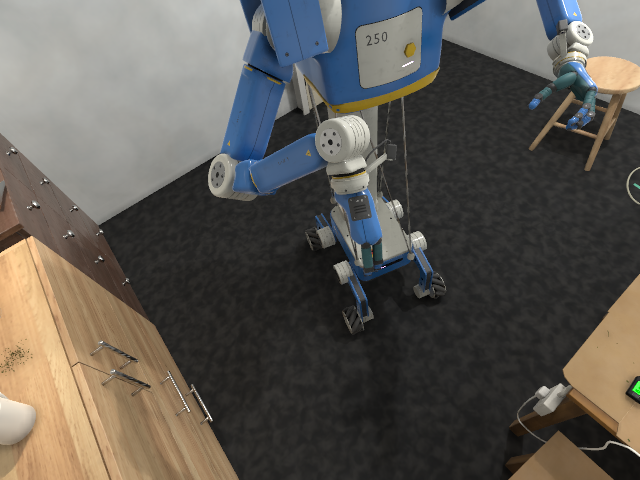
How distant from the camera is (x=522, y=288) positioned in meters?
1.640

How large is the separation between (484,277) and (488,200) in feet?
1.605

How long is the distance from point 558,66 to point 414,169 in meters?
1.308

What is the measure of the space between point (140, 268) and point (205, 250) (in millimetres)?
371

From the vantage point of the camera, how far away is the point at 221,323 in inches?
67.97

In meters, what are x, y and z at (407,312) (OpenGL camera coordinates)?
(0.405, -0.336, -1.642)

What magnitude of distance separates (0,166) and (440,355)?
1.810m

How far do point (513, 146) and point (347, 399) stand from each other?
5.767 ft

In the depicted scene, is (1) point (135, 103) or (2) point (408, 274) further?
(1) point (135, 103)

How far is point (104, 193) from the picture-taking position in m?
2.105

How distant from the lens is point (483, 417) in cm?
136.8

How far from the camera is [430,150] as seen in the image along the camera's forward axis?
87.29 inches

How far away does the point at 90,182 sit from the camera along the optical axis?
2.015m

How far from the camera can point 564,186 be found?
1.936m

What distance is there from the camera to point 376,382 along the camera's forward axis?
1.487 m

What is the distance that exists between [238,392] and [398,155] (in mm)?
1615

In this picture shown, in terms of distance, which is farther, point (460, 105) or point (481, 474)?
point (460, 105)

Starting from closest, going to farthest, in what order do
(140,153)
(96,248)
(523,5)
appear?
(96,248) < (140,153) < (523,5)

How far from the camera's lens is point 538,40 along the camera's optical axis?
7.781 feet

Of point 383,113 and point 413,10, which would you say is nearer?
point 413,10

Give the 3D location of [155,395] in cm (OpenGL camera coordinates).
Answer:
(-51.1, -48.3, -110.3)

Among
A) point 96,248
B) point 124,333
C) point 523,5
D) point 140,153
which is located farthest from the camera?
point 523,5

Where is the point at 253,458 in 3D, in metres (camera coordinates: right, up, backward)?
(-0.260, -0.853, -1.385)
